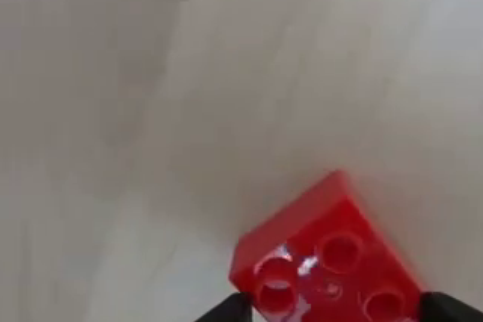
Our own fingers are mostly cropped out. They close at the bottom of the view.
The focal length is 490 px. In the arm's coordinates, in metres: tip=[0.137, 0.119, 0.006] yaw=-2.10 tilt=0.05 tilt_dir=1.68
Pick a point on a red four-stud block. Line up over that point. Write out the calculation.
Red four-stud block: pixel (328, 297)
Where the gripper would land: (336, 312)
Offset right in the image ~ -0.002 m
Offset up in the image ~ 0.008 m
Image right, in the arm's axes = (cos(yaw), sin(yaw)) = (cos(-2.10), sin(-2.10)) = (-0.505, -0.863)
Image up, in the arm's axes = (-sin(yaw), cos(yaw)) = (0.863, -0.505)
Move = offset right * image right + offset up * image up = -0.002 * (-0.505, -0.863) + 0.008 * (0.863, -0.505) = (0.008, -0.002) m
Target = tip + move = (0.137, 0.119) + (0.008, -0.002) = (0.145, 0.117) m
Length of the move = sqrt(0.008**2 + (-0.002)**2) = 0.008 m
Lined up already (within 0.02 m)? 0.008 < 0.02, so yes
